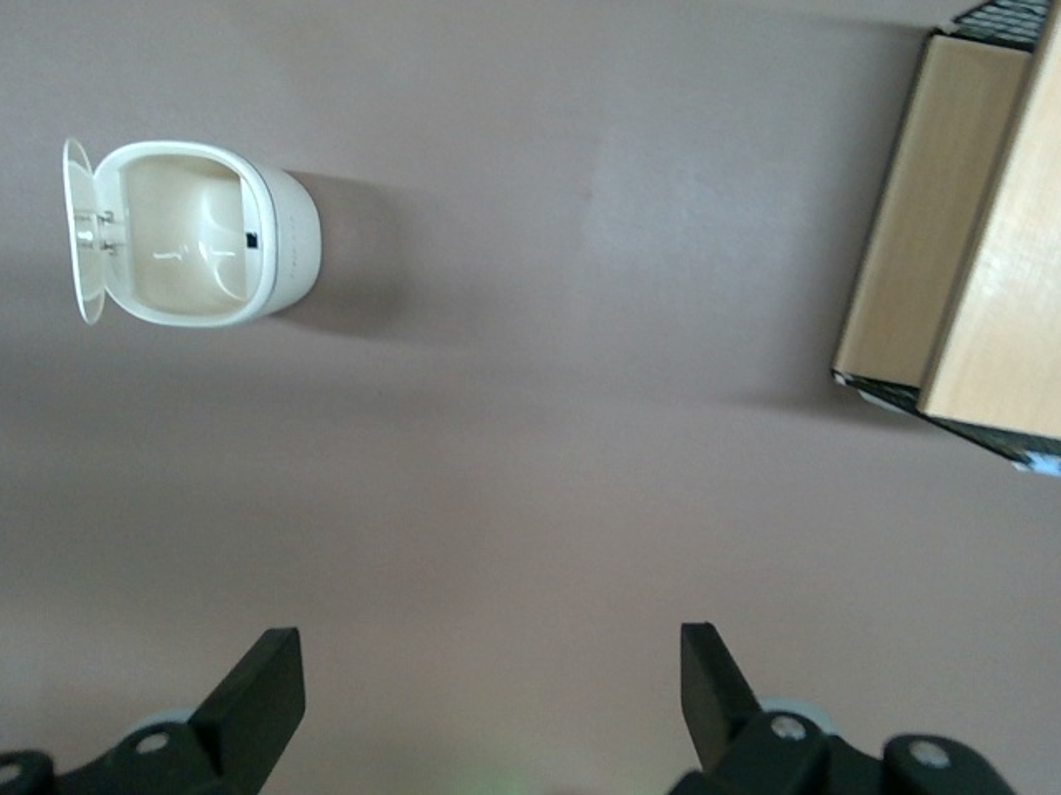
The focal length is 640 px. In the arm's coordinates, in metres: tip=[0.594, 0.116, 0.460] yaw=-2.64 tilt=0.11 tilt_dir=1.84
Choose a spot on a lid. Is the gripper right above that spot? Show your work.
Lid: pixel (83, 206)
Going straight down, the gripper lands at: (541, 340)
Error right in the picture ≈ -0.301 m
Error up in the picture ≈ 0.119 m
Picture right, in the arm's axes = (cos(yaw), sin(yaw)) = (cos(-2.64), sin(-2.64)) = (-0.877, -0.481)
Picture up, in the arm's axes = (-sin(yaw), cos(yaw)) = (0.481, -0.877)
Move = error right * picture right + error up * picture up = -0.301 * (-0.877, -0.481) + 0.119 * (0.481, -0.877) = (0.321, 0.040) m
Goal = tip + move = (0.594, 0.116) + (0.321, 0.040) = (0.915, 0.156) m
Length of the move = sqrt(0.321^2 + 0.040^2) = 0.323 m
Lined up (within 0.02 m)? 0.323 >= 0.02, so no
